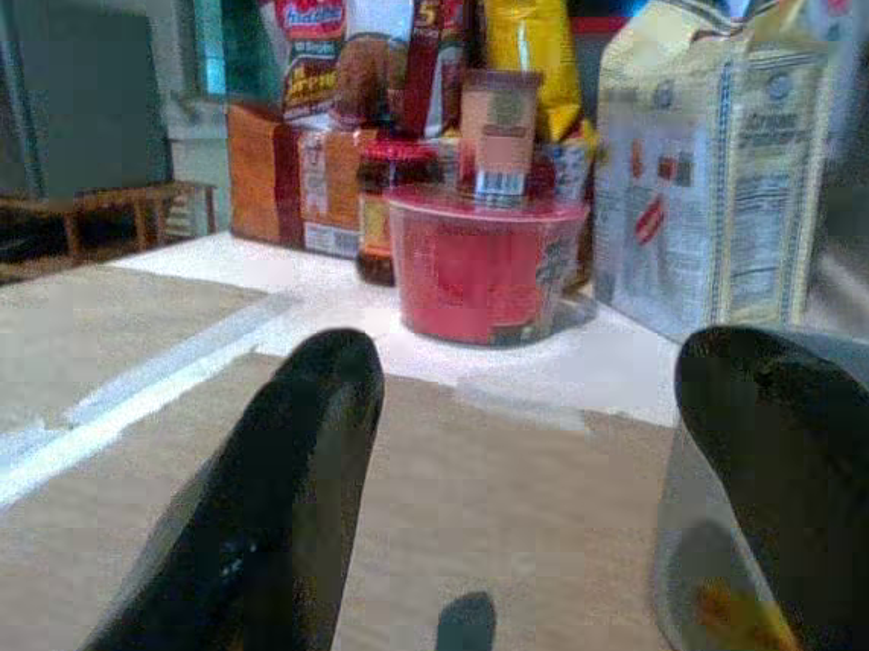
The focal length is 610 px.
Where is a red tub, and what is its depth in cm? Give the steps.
Location: (481, 271)
Edges: (394, 263), (567, 276)
Apparent span = √((567 − 394)² + (276 − 263)²) = 173 px
Physical span ≈ 10.9 cm
Depth = focal length × physical span / apparent span = 610 × 10.9 / 173 = 38.4 cm
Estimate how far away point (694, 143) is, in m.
0.35
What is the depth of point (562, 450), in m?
0.27
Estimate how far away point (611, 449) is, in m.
0.27
